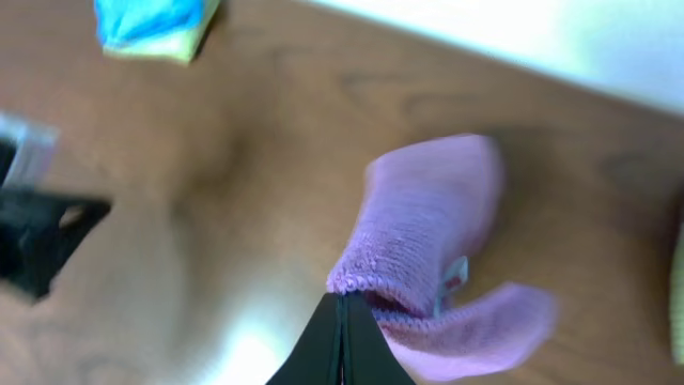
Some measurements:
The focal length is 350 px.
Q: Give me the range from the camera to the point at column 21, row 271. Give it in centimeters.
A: 26 centimeters.
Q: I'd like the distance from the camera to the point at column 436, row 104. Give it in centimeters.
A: 45 centimeters.
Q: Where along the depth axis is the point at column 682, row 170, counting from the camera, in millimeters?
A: 388 millimeters.
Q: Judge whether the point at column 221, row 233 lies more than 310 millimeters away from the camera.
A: Yes.
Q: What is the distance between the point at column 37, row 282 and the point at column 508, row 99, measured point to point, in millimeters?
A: 509 millimeters.
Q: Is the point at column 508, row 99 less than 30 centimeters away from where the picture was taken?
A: No.
